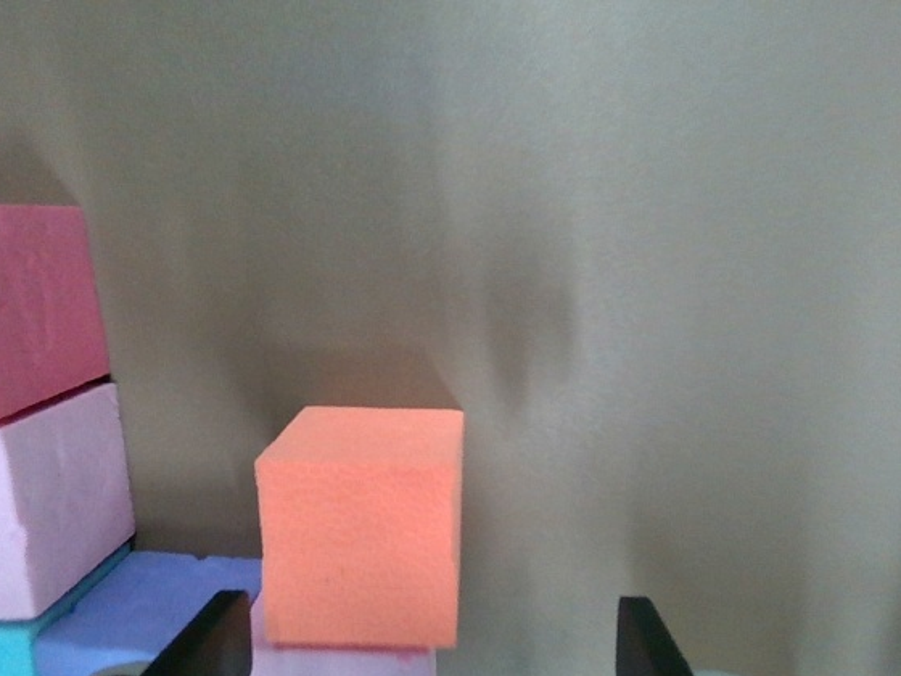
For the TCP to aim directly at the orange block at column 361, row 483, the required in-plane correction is 20 mm left and 38 mm up.
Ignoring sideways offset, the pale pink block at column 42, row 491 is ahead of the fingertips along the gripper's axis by 28 mm.
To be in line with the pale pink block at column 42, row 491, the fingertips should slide 122 mm left.
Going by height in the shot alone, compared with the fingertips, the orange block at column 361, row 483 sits higher.
